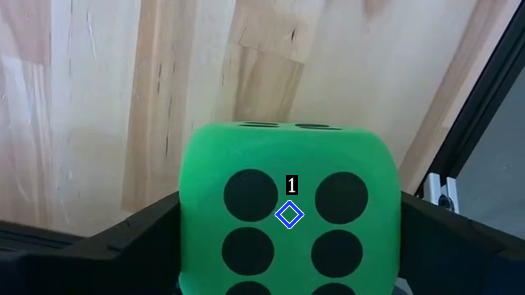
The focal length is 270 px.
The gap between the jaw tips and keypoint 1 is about 2.8 centimeters.
